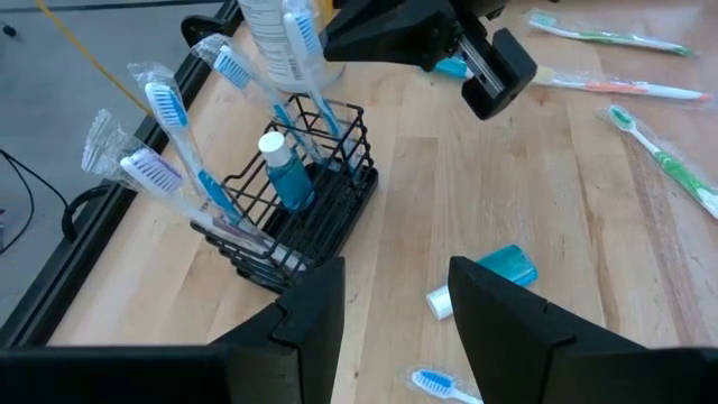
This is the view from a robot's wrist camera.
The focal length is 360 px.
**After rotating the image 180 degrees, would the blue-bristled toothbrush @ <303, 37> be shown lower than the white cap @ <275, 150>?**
yes

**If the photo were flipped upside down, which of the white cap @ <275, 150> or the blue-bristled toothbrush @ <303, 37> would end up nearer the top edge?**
the white cap

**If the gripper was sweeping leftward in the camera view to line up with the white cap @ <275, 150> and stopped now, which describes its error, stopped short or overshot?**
stopped short

